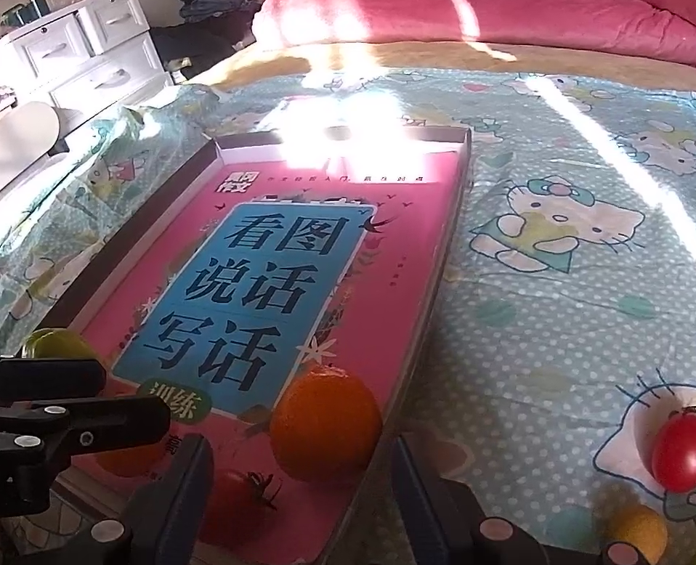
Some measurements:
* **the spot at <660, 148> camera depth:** 31.0 centimeters
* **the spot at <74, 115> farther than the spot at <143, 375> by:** 92.1 centimeters
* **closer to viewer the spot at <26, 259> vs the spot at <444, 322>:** the spot at <444, 322>
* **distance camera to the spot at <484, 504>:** 15.0 centimeters
